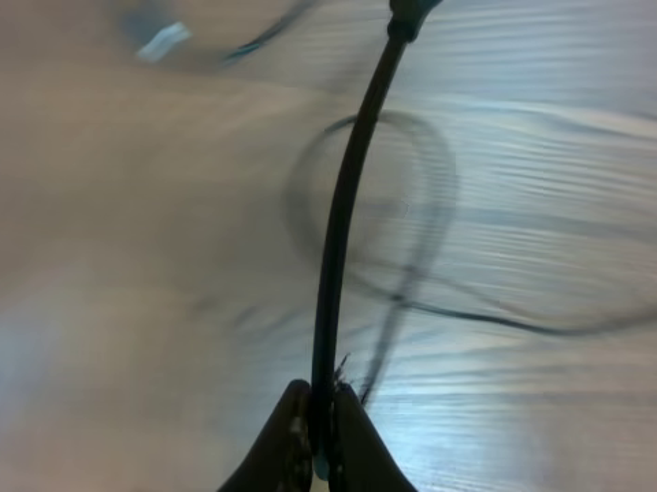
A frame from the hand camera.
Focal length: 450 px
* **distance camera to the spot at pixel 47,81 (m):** 0.329
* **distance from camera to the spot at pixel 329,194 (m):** 0.320
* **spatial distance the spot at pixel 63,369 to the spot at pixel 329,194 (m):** 0.277
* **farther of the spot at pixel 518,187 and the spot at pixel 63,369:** spot at pixel 63,369
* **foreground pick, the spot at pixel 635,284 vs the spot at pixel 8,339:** spot at pixel 635,284
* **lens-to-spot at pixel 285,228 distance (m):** 0.330
